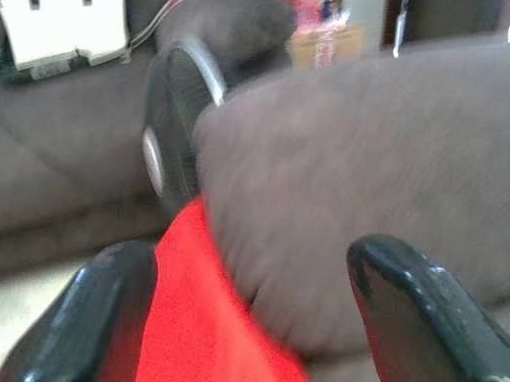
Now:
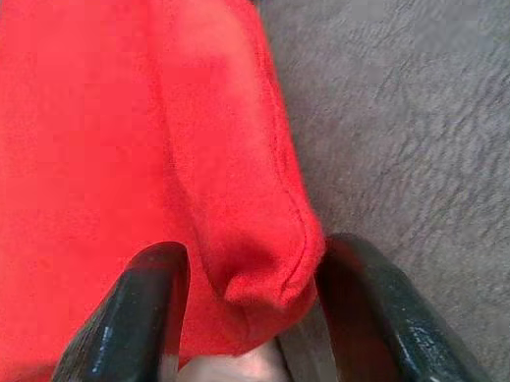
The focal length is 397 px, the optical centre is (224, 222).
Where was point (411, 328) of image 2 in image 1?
on the gripper
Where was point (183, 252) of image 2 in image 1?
on the gripper
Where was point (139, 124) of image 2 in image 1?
out of view
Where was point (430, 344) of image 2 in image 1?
on the gripper
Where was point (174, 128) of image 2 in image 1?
out of view
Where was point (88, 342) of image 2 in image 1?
on the gripper
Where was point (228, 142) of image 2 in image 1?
out of view
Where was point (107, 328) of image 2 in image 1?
on the gripper
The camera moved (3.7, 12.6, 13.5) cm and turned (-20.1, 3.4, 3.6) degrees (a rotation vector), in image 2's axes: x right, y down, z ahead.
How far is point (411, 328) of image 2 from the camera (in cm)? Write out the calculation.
Same point in image 1: it moves with the camera, so can't triangulate
Depth ≈ 6.3 cm
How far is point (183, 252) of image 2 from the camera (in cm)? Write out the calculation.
Same point in image 1: it moves with the camera, so can't triangulate
Depth ≈ 8.3 cm
